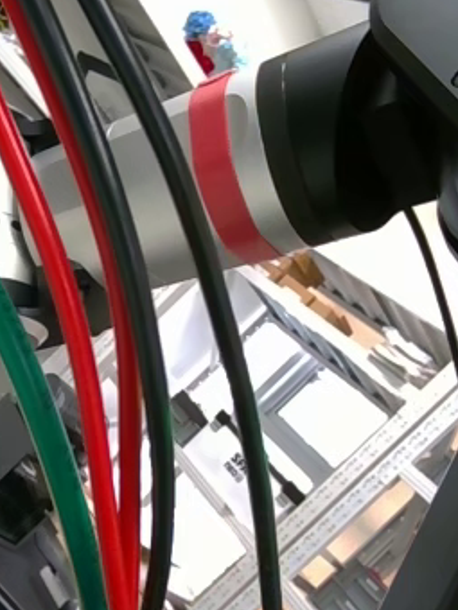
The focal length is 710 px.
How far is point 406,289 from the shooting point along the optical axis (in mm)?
3246

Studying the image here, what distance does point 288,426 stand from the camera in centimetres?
345.0

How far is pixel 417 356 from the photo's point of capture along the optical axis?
328.1 centimetres

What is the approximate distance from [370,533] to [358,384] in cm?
90.8

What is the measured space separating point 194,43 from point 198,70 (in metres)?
0.097

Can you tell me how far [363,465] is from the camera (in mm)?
2547

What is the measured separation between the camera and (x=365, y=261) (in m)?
3.416

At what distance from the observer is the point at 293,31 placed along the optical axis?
3.343 meters

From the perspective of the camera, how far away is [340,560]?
105.59 inches

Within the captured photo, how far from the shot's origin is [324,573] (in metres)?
2.668

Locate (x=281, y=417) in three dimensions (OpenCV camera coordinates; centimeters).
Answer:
(25.7, 56.2, 350.3)

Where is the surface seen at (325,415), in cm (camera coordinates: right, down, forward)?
(46.8, 54.1, 344.0)

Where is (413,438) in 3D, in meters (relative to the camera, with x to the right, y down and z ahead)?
(0.670, 0.490, 2.584)

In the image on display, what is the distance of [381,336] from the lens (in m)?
3.431

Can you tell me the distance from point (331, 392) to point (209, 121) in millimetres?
3258

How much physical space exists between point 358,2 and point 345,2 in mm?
68
